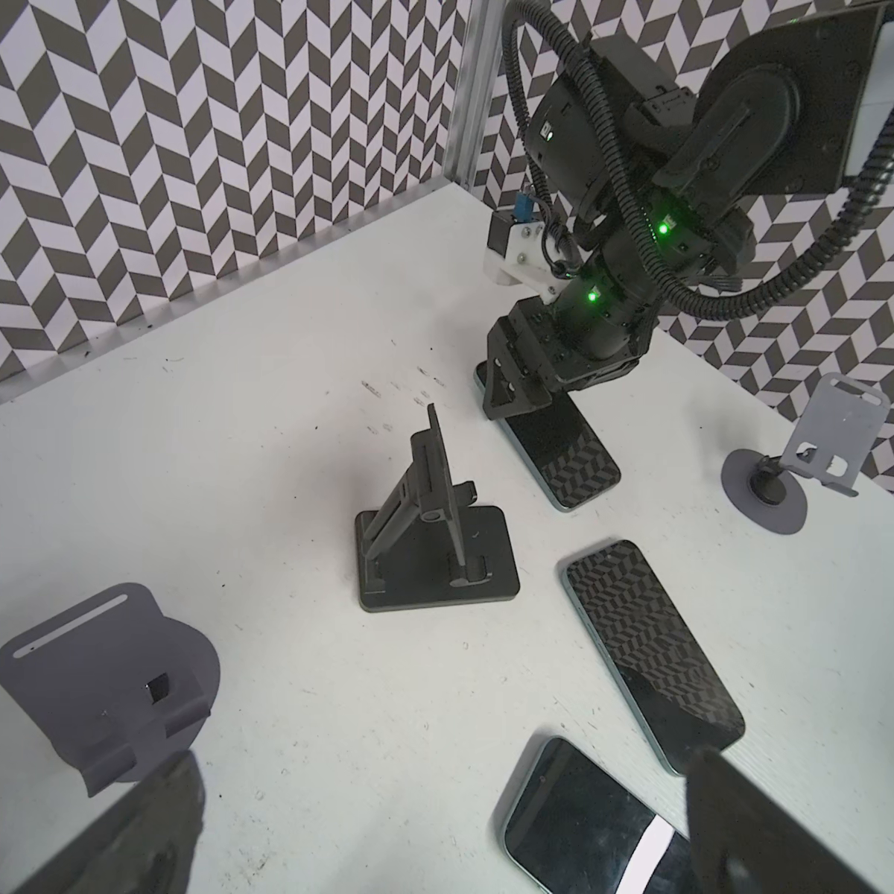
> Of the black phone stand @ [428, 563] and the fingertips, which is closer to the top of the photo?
the black phone stand @ [428, 563]
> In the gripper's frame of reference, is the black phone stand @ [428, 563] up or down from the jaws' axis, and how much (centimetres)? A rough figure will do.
12 centimeters down
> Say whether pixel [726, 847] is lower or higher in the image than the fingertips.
lower
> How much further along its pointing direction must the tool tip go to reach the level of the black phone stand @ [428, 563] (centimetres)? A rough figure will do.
23 centimeters
